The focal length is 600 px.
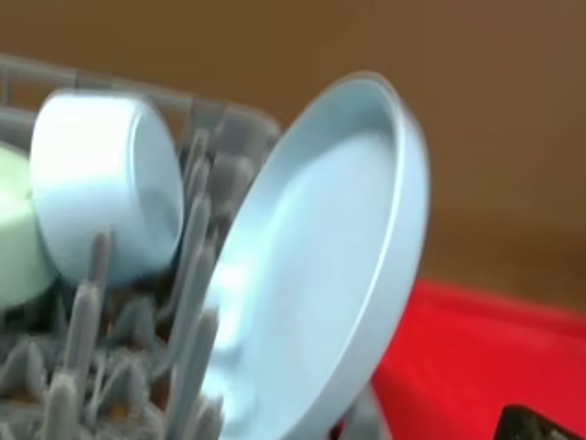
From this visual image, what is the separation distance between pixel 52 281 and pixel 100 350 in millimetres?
47

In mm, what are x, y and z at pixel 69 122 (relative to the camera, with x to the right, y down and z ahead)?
(-116, -51, 299)

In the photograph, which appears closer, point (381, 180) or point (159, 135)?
point (381, 180)

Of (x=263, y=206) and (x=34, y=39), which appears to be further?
(x=34, y=39)

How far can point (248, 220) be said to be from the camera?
1.176 feet

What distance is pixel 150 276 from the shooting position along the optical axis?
0.368 meters

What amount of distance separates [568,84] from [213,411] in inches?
23.57

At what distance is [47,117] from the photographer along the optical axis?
0.298m

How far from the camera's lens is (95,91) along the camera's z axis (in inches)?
18.03

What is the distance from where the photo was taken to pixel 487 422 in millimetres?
395

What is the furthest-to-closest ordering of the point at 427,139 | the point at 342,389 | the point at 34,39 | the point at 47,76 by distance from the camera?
the point at 427,139 > the point at 34,39 > the point at 47,76 > the point at 342,389

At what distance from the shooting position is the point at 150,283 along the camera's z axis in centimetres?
36.6

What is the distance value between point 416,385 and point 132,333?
0.622 ft

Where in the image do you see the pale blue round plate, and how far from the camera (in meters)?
(322,270), 0.295 meters

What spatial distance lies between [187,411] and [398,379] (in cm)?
17.4

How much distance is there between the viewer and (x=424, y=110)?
0.654 meters

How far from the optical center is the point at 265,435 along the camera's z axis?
0.852 feet

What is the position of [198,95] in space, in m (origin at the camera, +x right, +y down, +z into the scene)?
(-0.095, -0.125, 0.594)
